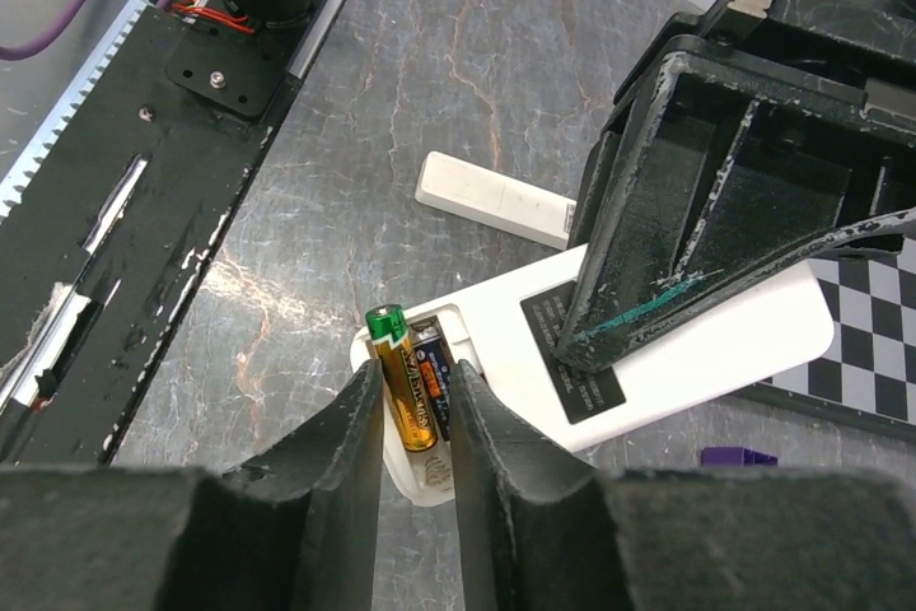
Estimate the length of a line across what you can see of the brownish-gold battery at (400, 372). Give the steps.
True size ≈ 4.1 cm
Edges: (381, 306), (422, 449)
Size in the image = √((422 − 381)² + (449 − 306)²) = 149 px
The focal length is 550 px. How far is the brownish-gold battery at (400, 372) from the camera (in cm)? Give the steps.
Distance from the camera = focal length × true size ÷ size in the image = 550 × 4.1 ÷ 149 = 15.1 cm
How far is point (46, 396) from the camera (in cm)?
31.6
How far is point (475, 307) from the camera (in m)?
0.15
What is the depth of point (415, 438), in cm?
15.0
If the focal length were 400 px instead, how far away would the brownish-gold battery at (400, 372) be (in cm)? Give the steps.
Distance from the camera = focal length × true size ÷ size in the image = 400 × 4.1 ÷ 149 = 11.0 cm
